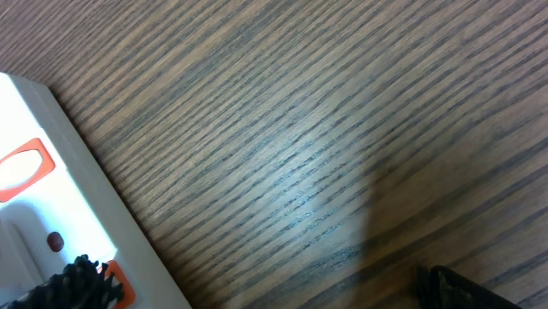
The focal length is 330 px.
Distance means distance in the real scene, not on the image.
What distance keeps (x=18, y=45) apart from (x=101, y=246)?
11.3 centimetres

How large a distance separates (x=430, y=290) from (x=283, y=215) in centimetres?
5.0

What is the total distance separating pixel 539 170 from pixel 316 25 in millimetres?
83

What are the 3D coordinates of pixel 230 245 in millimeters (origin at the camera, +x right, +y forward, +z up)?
(-16, 116, -33)

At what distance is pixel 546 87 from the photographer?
0.320ft

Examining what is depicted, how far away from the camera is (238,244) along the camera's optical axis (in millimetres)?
115

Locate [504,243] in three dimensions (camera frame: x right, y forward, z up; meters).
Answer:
(0.069, 0.096, -0.026)

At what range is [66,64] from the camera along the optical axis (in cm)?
14.2

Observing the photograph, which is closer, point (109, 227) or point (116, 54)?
point (109, 227)

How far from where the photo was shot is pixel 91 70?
13.9 centimetres

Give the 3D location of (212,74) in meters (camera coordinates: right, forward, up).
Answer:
(-0.024, 0.124, 0.031)

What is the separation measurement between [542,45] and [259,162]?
0.095 m

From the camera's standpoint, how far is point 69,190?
0.362 feet

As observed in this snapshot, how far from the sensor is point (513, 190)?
0.317 feet

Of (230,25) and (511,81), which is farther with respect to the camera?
(230,25)

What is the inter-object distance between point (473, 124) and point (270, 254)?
78 mm

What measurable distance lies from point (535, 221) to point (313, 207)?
0.213ft

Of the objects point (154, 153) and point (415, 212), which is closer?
point (415, 212)

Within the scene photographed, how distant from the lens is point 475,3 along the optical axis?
10.5 cm

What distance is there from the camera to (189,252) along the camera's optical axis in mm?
119

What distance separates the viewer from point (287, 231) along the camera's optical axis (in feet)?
0.366
